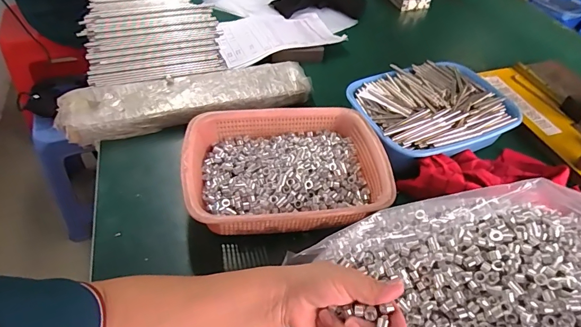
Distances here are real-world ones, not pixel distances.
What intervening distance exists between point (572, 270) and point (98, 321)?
477mm

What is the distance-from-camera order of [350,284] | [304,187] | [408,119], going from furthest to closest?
[408,119] → [304,187] → [350,284]

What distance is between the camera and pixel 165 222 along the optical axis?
21.41 inches

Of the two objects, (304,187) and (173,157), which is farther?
(173,157)

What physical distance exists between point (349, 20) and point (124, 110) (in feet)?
2.028

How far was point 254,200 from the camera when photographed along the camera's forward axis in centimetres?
54.4

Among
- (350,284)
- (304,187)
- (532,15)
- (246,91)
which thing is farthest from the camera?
(532,15)

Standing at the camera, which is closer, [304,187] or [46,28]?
[304,187]

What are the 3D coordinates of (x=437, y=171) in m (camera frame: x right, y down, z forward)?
(0.217, 0.012, 0.560)

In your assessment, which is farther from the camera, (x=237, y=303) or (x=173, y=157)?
(x=173, y=157)

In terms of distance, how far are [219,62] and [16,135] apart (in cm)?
118.6

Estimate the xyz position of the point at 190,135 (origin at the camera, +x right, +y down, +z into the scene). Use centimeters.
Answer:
(-15.0, -4.2, 56.7)

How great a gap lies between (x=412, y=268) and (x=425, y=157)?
21.3cm

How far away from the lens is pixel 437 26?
50.63 inches

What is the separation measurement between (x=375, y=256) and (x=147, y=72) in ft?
1.761

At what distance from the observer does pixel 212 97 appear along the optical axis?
0.686 metres

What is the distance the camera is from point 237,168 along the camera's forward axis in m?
0.597

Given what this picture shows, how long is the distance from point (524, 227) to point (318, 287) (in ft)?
0.835

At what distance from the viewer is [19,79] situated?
1340mm

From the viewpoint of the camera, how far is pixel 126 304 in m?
0.386

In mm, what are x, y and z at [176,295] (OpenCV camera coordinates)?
(-118, 137, 395)

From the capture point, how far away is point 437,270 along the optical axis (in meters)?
0.427

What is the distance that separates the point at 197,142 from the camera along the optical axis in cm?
58.5
